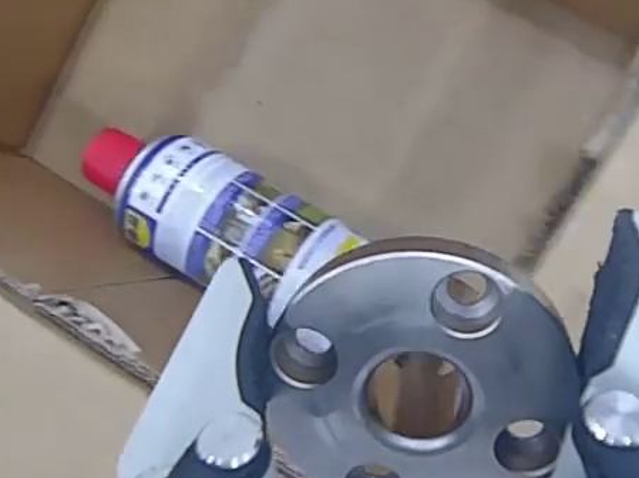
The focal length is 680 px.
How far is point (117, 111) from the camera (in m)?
0.40
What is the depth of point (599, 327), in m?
0.10
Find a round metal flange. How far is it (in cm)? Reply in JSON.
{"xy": [449, 312], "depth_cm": 10.4}
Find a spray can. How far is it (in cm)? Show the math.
Location: (195, 208)
Edges: (179, 272), (242, 164)
Apparent size = sqrt((242 - 179)^2 + (272 - 164)^2) = 125 px
Physical size: about 6.2 cm
Distance = focal length * physical size / apparent size = 680 * 6.2 / 125 = 33.7 cm
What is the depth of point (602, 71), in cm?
35.1
